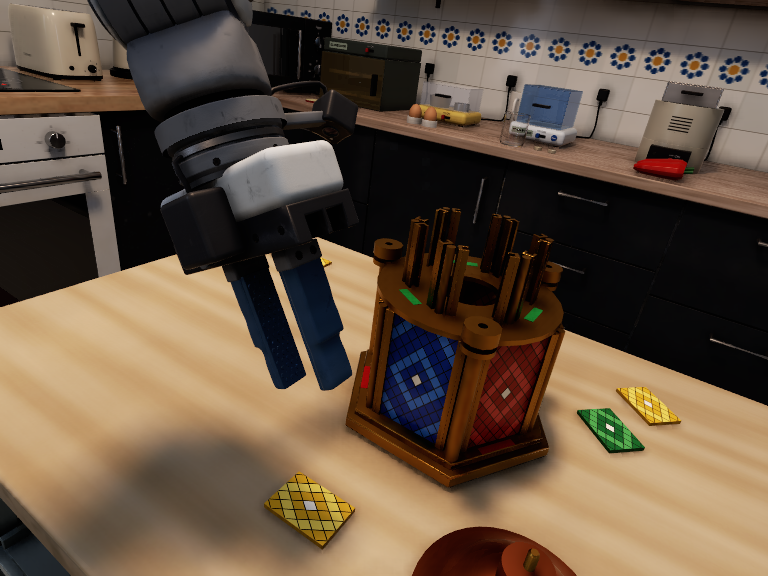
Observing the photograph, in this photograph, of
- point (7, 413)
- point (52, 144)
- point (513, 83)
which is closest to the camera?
point (7, 413)

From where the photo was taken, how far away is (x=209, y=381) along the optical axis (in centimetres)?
42.9

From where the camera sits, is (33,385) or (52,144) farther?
(52,144)

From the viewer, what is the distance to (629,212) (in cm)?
125.4

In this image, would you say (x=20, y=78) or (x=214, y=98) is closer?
(x=214, y=98)

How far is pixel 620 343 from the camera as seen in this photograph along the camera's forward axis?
1.374 meters

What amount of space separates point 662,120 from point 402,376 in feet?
4.277

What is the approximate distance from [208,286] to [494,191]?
1045 millimetres

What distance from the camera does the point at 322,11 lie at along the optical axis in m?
2.211

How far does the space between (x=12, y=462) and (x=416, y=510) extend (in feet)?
0.916

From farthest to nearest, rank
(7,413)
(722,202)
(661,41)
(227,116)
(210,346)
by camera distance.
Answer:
1. (661,41)
2. (722,202)
3. (210,346)
4. (7,413)
5. (227,116)

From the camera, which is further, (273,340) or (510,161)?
(510,161)

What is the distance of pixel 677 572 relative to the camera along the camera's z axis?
12.47 inches

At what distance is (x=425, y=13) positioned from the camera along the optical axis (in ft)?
6.426

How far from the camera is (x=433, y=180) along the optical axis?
1.529 meters

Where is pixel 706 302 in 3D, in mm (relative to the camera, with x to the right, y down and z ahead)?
(817, 37, 1223)

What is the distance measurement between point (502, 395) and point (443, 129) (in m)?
1.308

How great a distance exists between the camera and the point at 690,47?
1.537m

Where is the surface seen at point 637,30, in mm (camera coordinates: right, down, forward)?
(839, -852, 1597)

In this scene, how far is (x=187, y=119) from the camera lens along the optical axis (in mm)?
235

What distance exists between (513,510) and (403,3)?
2.122 metres

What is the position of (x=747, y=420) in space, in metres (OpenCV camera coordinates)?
(0.357, 0.130, 0.474)

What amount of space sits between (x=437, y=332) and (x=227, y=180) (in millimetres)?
165
